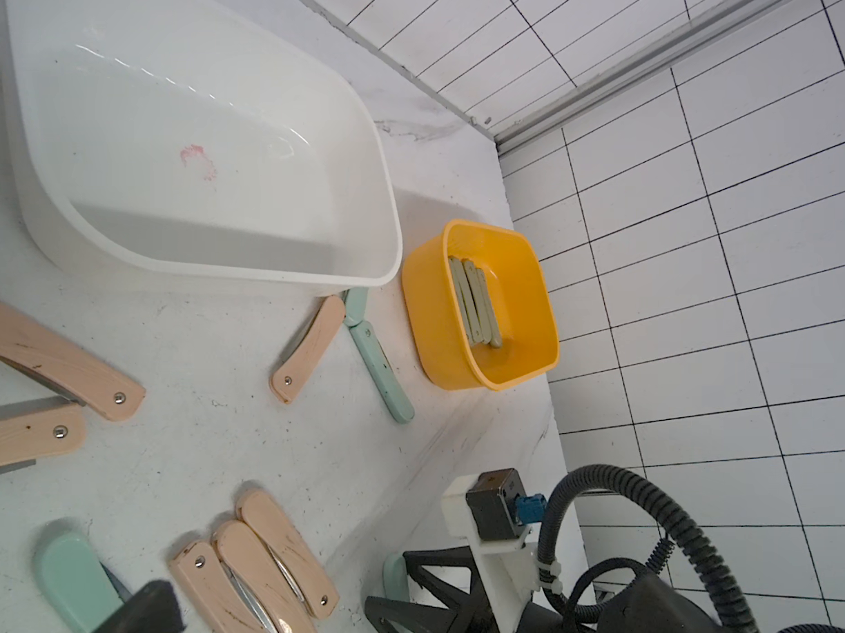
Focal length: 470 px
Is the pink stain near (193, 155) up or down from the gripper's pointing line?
up

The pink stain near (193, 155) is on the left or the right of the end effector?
left

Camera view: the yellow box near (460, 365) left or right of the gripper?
right

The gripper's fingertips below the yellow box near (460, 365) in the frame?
yes

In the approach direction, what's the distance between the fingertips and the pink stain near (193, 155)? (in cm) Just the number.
27.2

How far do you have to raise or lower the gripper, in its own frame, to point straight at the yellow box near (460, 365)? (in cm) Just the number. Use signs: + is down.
13.1

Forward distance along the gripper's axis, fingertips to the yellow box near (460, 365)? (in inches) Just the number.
12.4

